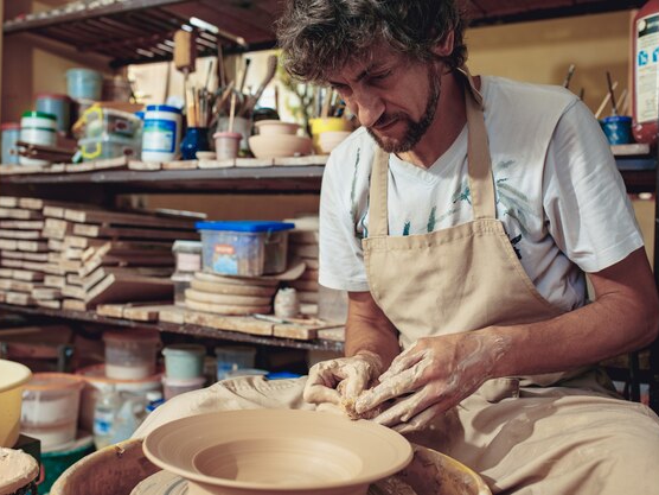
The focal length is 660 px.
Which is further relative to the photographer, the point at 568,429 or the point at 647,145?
the point at 647,145

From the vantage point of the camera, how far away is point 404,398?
4.61 ft

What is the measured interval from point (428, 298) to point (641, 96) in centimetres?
106

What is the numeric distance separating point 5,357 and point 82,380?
0.54m

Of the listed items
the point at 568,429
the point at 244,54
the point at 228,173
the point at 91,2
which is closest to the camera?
the point at 568,429

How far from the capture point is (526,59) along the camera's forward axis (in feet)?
15.0

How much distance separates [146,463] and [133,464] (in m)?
0.04

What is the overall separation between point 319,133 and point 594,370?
5.04ft

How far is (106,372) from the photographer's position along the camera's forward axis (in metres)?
3.46

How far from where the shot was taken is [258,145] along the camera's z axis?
2.84 metres

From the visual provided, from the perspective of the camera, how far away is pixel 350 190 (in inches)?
72.9

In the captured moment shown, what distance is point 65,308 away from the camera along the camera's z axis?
11.1 ft

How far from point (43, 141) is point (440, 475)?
299 cm

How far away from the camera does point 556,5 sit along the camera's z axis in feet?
10.6

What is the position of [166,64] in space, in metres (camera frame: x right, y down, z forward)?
(-1.08, -1.21, 4.39)

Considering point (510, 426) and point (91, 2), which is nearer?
point (510, 426)

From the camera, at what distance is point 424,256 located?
1672mm

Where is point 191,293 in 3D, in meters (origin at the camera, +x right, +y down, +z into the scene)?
(-0.63, 0.21, 3.05)

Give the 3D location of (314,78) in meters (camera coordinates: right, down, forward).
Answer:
(-0.04, -0.40, 1.57)

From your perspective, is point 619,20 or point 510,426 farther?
point 619,20

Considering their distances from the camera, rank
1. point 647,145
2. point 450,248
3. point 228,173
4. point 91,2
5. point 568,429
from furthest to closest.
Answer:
point 91,2 > point 228,173 > point 647,145 > point 450,248 > point 568,429

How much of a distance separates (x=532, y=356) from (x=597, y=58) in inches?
136

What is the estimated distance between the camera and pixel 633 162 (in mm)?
2148
